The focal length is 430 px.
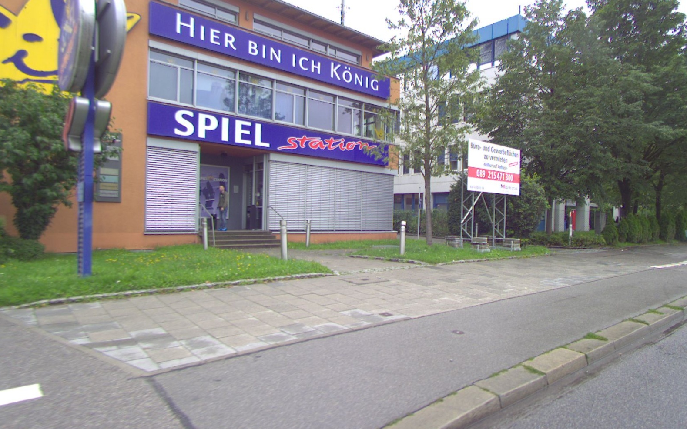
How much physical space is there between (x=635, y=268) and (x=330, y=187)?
11.6 meters

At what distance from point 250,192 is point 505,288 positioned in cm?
1309

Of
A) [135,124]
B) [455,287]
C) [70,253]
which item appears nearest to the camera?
[455,287]

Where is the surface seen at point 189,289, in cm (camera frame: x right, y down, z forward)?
(-236, 111, 668)

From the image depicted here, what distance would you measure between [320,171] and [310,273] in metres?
10.9

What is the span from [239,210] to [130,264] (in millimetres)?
10128

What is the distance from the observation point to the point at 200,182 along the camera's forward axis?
17.5 m

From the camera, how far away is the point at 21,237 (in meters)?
10.5

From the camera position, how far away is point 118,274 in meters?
6.60

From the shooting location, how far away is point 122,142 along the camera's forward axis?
45.2ft

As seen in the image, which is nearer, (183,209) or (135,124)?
(135,124)

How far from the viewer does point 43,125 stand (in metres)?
9.40

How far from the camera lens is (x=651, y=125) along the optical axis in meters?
17.0

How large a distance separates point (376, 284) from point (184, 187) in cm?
979

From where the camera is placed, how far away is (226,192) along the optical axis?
16.1 m

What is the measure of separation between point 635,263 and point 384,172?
11181 millimetres

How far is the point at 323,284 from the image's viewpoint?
24.6ft

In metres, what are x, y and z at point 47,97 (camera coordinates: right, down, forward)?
(-7.20, -2.74, 10.73)

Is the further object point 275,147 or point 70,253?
point 275,147

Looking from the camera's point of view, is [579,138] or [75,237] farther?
[579,138]

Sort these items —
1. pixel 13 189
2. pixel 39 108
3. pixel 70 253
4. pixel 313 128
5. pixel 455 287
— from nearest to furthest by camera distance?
pixel 455 287, pixel 39 108, pixel 13 189, pixel 70 253, pixel 313 128

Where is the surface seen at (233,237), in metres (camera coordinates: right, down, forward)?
(-3.89, 0.77, 15.36)

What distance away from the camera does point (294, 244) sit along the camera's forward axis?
634 inches
